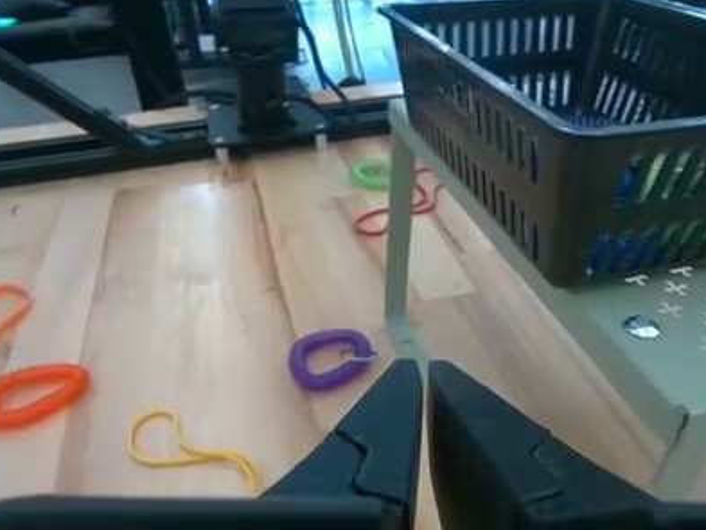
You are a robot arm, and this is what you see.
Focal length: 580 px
How much distance separates the camera from the point at (175, 414) (inches)? Leave out the unit.
13.3
Compared with the point at (520, 482), is the point at (286, 442) farther from the camera? (Y/N)
Y
I want to know how far the point at (175, 414) is from the point at (521, 394). Report lengths in inches. Leave out the unit.
7.9
